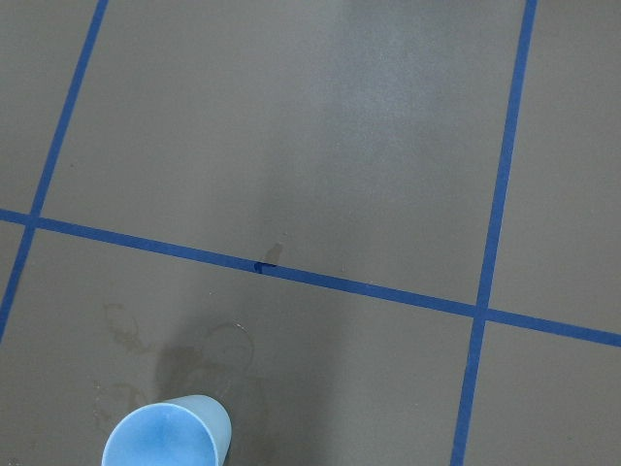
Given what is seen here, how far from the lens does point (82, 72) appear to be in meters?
0.416

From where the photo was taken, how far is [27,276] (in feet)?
1.289

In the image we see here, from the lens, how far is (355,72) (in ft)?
1.316

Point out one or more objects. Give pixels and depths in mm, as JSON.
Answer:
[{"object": "cup", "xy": [167, 437], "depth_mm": 357}]

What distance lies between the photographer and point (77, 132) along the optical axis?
0.409 metres

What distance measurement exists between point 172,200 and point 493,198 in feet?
0.911

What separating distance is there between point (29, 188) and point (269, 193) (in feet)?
0.717

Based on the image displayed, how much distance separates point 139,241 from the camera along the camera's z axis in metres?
0.392

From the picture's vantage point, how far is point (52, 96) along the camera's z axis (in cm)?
41.5

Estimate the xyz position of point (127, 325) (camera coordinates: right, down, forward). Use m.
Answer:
(-0.156, 0.081, 0.382)

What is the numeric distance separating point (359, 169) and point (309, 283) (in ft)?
0.355

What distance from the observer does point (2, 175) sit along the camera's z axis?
407 mm

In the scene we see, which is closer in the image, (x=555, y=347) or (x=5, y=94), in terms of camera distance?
(x=555, y=347)

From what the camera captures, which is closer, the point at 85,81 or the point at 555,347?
the point at 555,347

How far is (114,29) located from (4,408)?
0.351m

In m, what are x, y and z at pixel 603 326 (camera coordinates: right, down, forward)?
(0.237, 0.077, 0.361)

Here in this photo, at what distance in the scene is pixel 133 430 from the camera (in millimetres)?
316

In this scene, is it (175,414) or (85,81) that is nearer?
(175,414)
